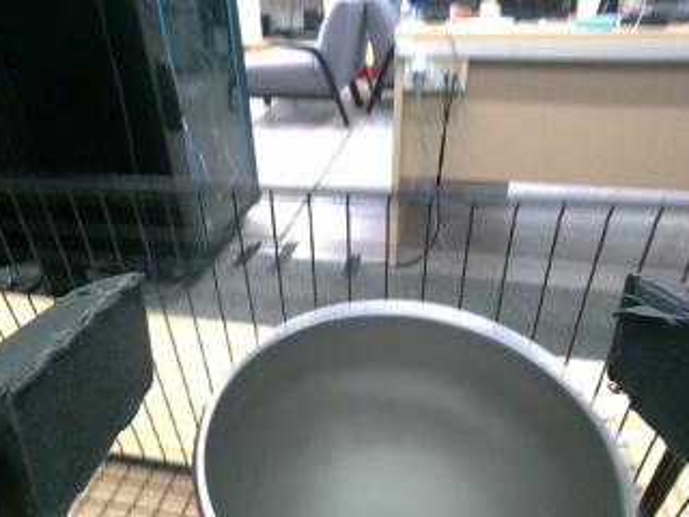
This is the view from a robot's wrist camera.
Q: How much larger is the depth of the point at (x=670, y=63) than that of the grey-lined bowl at (x=412, y=423)? No need to be exact. Answer in a sentence. Not visible? Then just say "unknown".
A: It's 1.0 metres farther away.
Q: The point at (x=496, y=166) vs the point at (x=235, y=72), which is nearer the lens? Answer in a sentence.
A: The point at (x=496, y=166) is the nearer one.
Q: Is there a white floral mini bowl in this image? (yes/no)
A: no
